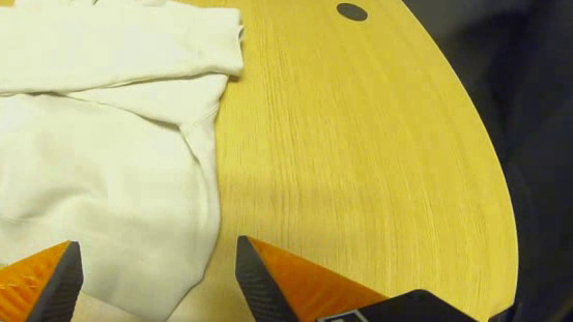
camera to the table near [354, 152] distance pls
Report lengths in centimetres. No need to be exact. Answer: ~34 centimetres
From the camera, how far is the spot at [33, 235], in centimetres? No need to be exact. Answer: ~20 centimetres
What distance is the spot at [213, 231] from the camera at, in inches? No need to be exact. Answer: ~10 inches
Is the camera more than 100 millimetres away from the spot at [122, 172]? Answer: yes
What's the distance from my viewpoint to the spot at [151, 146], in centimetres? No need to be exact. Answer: ~29 centimetres
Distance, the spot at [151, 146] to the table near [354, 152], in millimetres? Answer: ~201 millimetres
